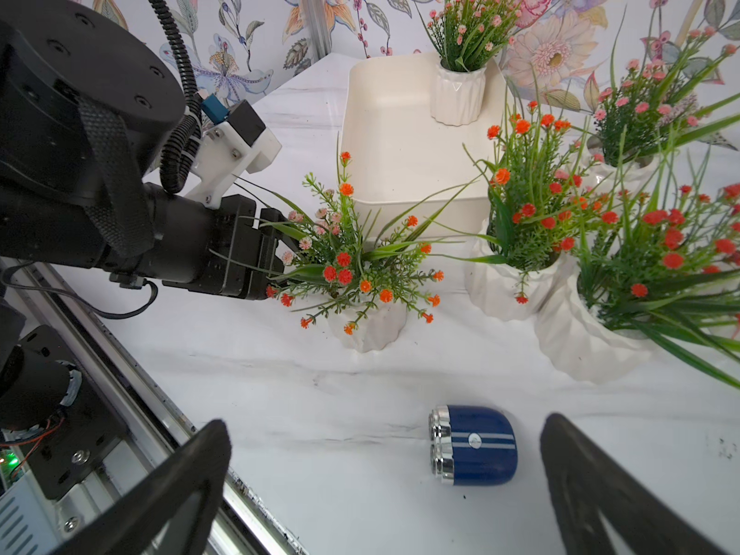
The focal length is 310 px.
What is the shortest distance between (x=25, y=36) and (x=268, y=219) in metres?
0.138

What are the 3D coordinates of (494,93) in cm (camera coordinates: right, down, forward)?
(21.0, -28.8, 50.3)

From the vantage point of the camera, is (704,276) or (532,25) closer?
(704,276)

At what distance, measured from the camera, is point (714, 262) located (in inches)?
7.13

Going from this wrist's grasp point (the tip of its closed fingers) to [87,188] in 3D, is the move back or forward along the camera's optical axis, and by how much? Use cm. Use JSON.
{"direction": "forward", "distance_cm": 3.4}

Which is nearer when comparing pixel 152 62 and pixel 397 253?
pixel 152 62

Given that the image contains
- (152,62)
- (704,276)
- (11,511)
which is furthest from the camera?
(11,511)

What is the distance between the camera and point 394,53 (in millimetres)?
692

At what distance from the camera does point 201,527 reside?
86mm

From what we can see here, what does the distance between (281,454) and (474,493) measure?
17.7 cm

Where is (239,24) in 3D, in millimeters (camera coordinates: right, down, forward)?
(-263, -477, 618)

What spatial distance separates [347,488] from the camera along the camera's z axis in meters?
0.282

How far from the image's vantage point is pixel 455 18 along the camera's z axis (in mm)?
437

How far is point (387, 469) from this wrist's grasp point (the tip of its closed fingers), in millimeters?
220

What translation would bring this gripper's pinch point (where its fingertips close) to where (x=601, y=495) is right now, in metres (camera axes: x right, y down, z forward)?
(0.050, 0.000, -0.025)

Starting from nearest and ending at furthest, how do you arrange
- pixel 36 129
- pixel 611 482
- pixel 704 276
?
pixel 611 482 → pixel 36 129 → pixel 704 276

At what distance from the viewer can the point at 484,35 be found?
42.6cm

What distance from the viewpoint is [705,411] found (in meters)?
0.278

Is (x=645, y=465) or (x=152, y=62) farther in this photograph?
(x=645, y=465)

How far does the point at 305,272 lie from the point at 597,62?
23.14 inches

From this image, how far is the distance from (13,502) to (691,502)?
1.935ft

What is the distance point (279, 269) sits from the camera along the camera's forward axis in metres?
0.240

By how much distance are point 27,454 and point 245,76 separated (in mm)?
674

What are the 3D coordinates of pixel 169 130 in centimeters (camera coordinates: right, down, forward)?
(-8.8, -6.0, 13.7)

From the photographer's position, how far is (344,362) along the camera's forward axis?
1.122 ft

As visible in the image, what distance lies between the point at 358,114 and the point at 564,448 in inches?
22.62

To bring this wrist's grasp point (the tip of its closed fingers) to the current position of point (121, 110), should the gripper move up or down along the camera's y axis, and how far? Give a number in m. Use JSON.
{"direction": "up", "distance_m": 0.105}
